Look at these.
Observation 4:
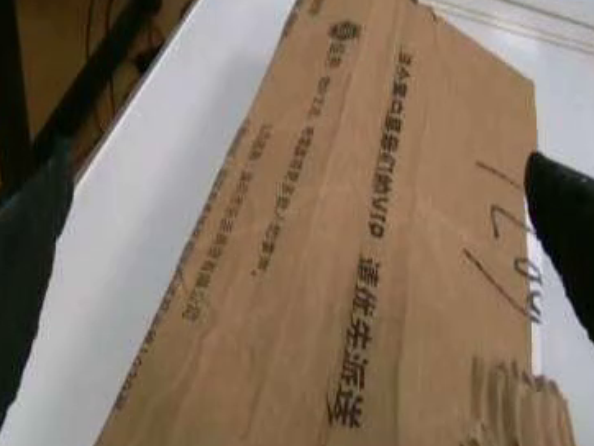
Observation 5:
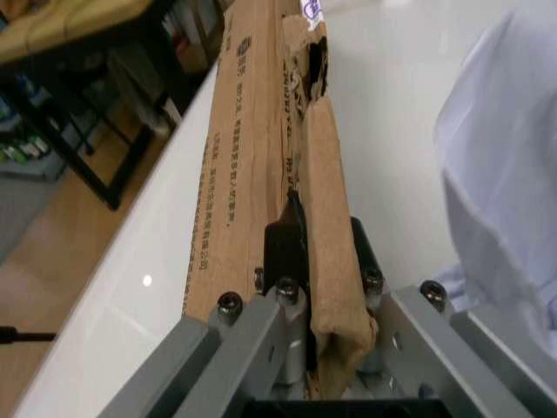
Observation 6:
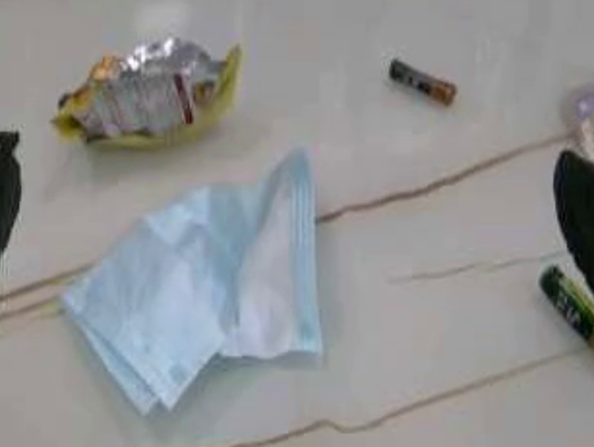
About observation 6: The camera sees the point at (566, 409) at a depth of 0.28 m.
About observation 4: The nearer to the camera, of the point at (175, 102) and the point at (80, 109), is the point at (175, 102).
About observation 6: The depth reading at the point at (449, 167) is 0.37 m.
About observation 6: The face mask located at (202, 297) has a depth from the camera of 0.29 m.
